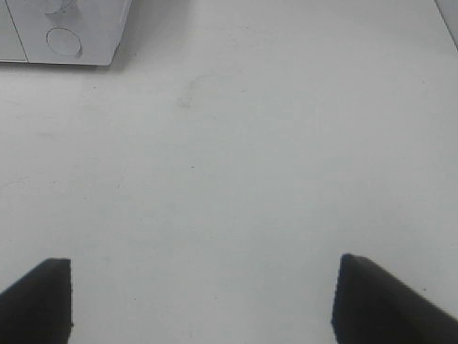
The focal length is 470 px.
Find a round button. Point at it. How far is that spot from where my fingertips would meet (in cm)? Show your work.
Where the fingertips would meet: at (203, 290), depth ≈ 12.0 cm
Round button: at (65, 42), depth ≈ 49.3 cm
Forward = object depth - fingertip depth = 49.3 - 12.0 = 37.3 cm
Right of the fingertips ≈ -14.5 cm
Down from the fingertips ≈ -16.4 cm
Total distance = √(forward² + right² + down²) = √(37.3² + (-14.5)² + (-16.4)²) = 43.2 cm
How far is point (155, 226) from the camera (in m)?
0.40
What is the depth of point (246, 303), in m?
0.36
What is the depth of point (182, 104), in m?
0.50
